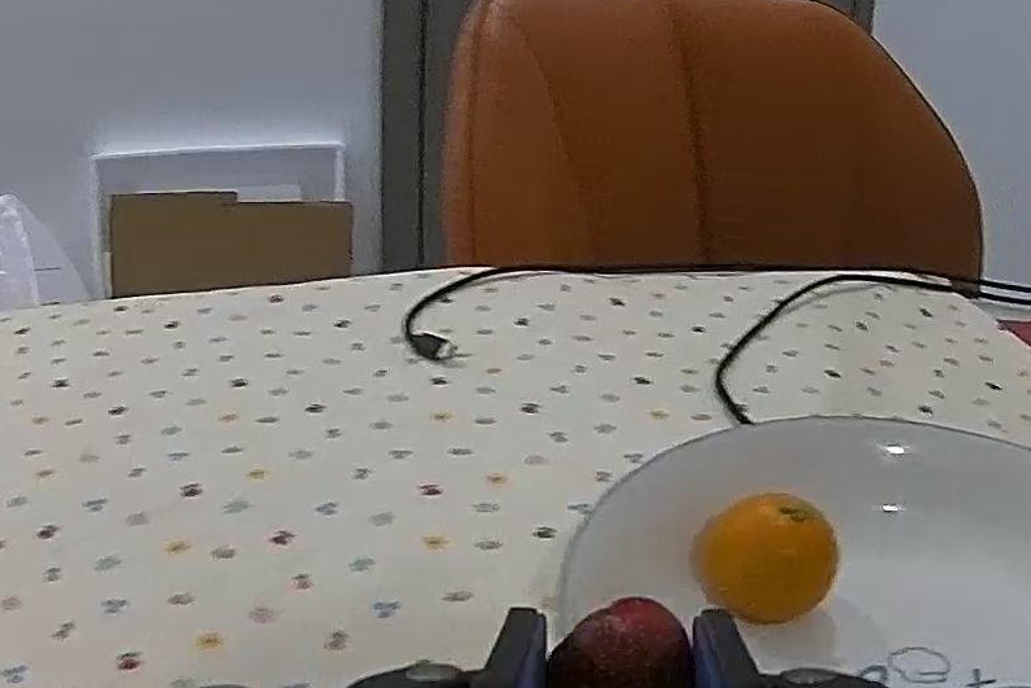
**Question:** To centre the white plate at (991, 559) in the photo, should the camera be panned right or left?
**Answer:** right

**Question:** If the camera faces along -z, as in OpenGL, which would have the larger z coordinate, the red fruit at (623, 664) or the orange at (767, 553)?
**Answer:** the red fruit

